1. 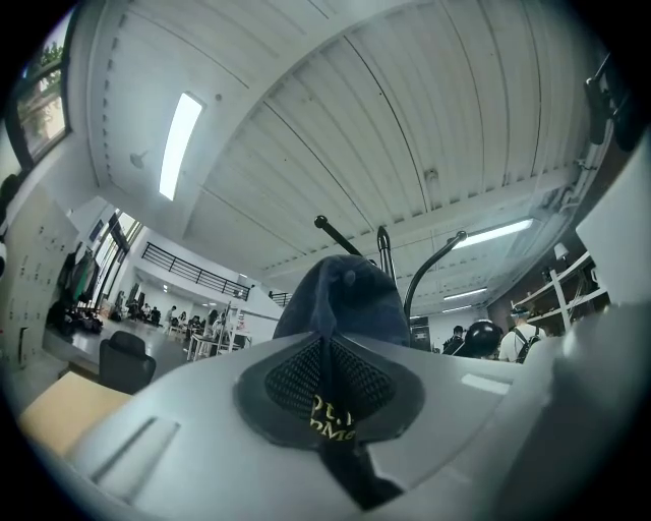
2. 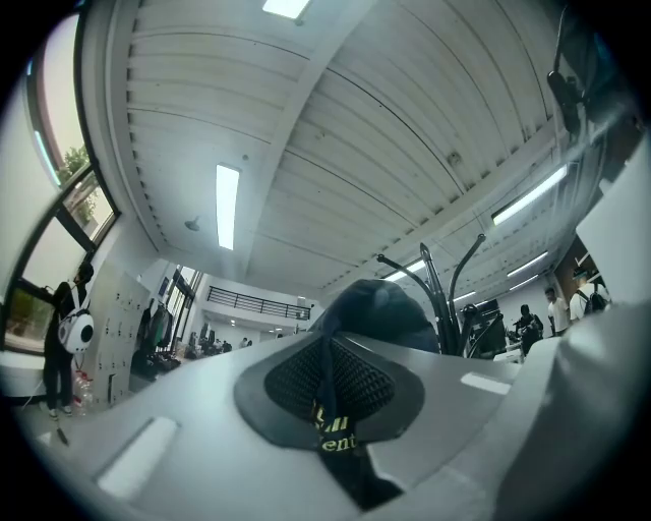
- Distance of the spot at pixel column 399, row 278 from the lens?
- The camera is 2.36 m from the spot at pixel column 399, row 278.
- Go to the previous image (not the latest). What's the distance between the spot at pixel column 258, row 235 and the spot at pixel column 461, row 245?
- Roughly 2.81 m.
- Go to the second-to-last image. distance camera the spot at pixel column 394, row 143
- Roughly 1.02 m.
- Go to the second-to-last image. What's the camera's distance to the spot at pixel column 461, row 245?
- 1.50 m or so.
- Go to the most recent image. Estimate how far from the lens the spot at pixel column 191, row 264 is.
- 2.66 m or so.
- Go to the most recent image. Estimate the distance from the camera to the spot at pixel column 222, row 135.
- Roughly 0.95 m from the viewpoint.
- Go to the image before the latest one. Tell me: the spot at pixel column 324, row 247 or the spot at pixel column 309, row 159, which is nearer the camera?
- Should be the spot at pixel column 309, row 159.
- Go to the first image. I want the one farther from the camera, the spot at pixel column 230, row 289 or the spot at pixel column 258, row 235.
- the spot at pixel column 230, row 289
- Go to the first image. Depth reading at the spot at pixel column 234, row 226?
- It's about 2.10 m away.
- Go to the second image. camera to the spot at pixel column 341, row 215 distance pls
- It's about 1.77 m away.
